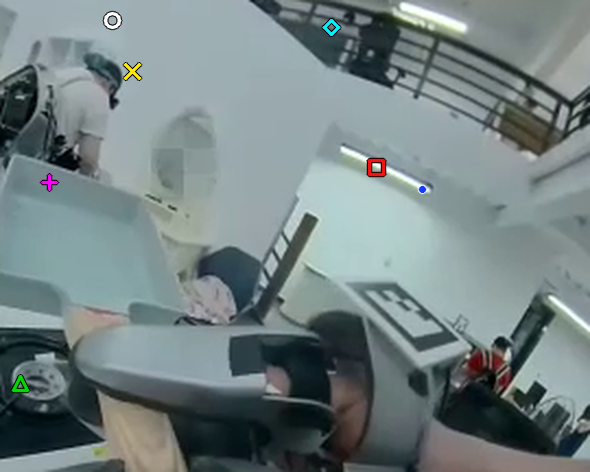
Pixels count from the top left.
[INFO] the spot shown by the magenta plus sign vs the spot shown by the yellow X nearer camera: spot shown by the magenta plus sign
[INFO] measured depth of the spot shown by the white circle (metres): 2.46
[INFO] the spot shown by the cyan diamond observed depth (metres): 4.02
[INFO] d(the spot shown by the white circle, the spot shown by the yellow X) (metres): 0.64
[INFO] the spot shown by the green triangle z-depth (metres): 0.25
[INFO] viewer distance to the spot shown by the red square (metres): 4.51
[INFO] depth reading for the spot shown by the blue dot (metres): 4.50
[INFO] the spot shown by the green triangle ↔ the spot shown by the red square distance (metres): 4.58
